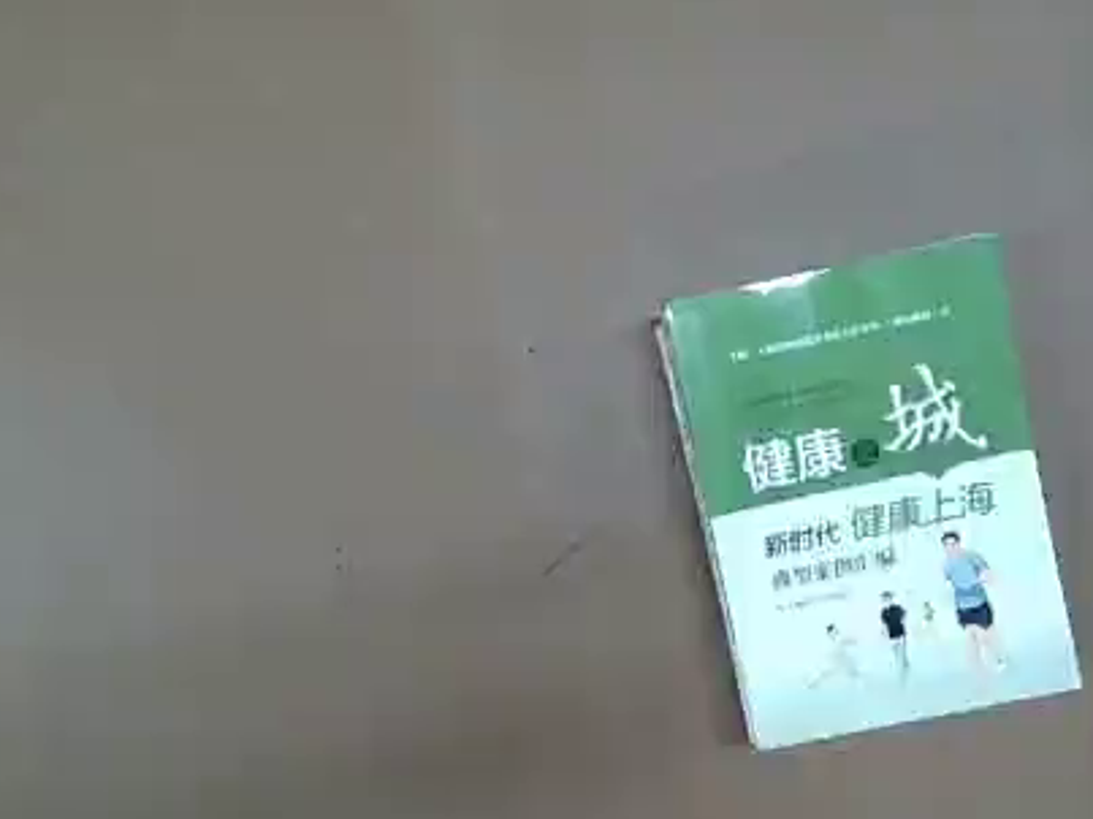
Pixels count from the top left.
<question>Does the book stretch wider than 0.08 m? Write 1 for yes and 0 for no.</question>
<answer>1</answer>
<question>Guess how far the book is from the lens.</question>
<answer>0.540 m.</answer>
